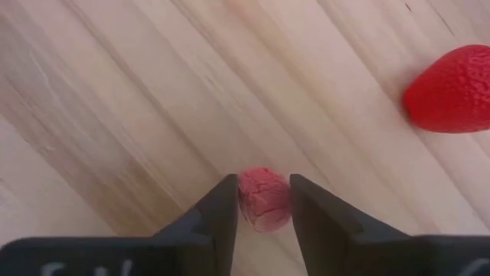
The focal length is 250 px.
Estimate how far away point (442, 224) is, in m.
0.14
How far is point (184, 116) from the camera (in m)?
0.12
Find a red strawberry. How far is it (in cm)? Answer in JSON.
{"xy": [449, 90], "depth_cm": 11.3}
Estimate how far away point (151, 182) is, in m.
0.11
